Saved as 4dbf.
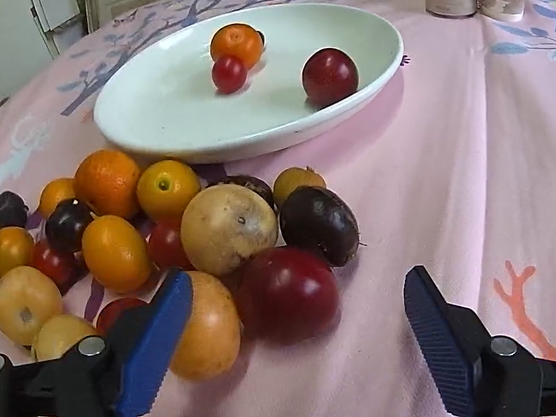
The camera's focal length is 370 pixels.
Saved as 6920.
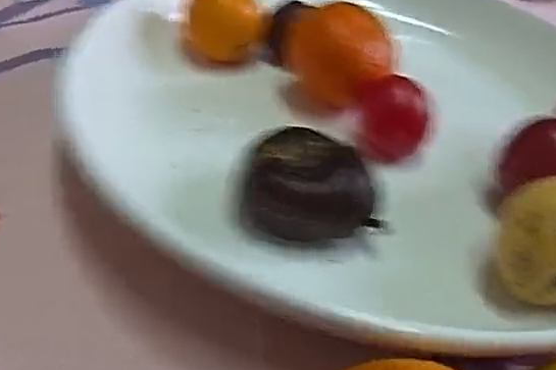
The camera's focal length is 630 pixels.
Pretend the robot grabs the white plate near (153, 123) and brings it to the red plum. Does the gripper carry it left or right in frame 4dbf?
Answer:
right
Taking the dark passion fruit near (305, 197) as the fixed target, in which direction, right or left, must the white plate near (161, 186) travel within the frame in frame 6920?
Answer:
right
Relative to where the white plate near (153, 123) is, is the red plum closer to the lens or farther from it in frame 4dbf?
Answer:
closer
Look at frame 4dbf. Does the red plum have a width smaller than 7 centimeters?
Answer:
yes
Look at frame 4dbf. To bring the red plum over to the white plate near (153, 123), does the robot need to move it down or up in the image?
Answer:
up
